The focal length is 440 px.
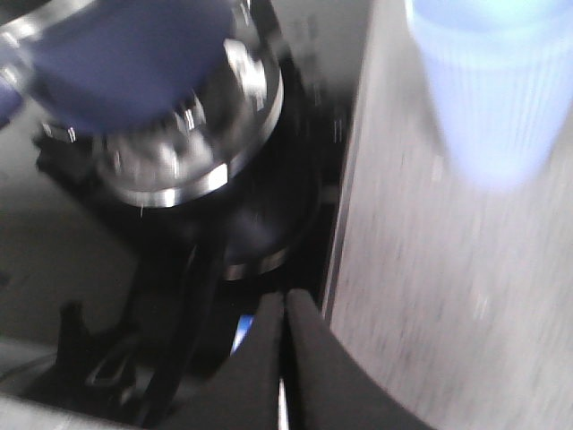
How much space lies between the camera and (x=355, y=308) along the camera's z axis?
0.25 metres

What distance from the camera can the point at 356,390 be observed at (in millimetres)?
66

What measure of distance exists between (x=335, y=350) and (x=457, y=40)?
15.4 cm

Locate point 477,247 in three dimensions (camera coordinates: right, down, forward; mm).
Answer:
(109, 24, 249)

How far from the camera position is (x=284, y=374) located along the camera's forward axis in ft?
0.30

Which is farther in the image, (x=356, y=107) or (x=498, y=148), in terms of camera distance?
(x=356, y=107)

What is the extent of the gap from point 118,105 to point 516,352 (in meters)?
0.25

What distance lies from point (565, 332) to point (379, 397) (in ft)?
0.64

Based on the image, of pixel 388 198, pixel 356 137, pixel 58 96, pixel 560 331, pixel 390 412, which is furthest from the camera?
pixel 356 137

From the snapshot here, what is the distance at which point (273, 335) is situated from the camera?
8.7 cm

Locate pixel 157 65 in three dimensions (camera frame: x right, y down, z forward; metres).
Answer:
(-0.072, -0.078, 0.250)

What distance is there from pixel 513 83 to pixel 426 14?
0.06 meters

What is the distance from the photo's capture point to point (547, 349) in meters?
0.21

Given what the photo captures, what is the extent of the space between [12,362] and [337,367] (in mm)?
310

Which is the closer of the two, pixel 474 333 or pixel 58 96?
pixel 474 333

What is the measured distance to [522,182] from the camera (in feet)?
0.85

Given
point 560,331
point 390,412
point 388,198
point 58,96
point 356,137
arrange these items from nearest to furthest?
point 390,412, point 560,331, point 58,96, point 388,198, point 356,137

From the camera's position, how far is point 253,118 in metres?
0.34

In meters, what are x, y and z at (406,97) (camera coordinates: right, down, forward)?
(0.090, -0.078, 0.324)

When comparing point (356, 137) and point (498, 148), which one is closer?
point (498, 148)

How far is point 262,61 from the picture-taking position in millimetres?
367

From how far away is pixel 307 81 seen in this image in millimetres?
365

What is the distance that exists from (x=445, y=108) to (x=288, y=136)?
5.42 inches
